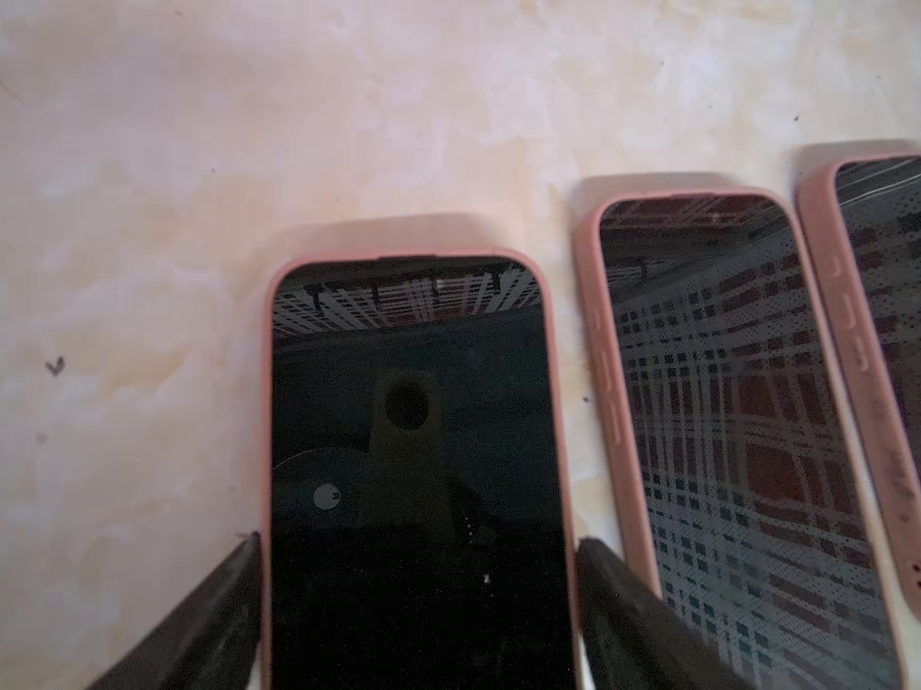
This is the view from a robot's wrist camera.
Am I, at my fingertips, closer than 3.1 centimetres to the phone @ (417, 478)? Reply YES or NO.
YES
